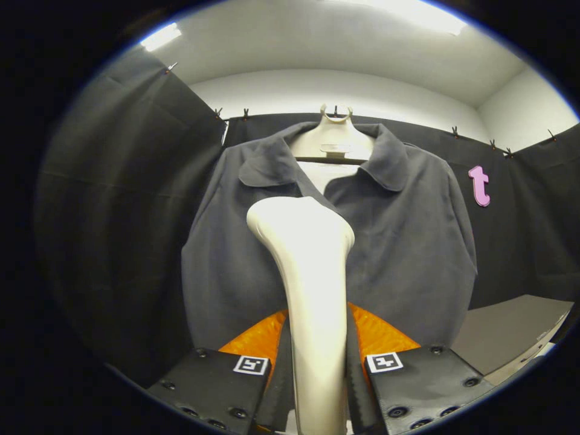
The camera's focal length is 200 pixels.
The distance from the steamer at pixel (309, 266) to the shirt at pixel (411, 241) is 16.8 cm.
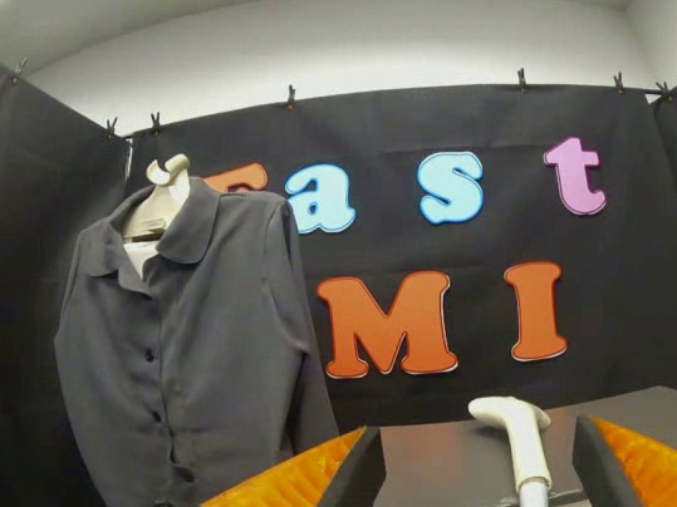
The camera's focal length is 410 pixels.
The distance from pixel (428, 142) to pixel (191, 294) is 107.4 cm.
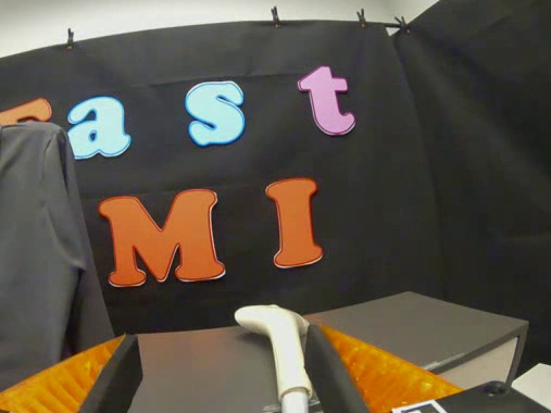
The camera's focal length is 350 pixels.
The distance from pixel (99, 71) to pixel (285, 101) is 75.1 cm.
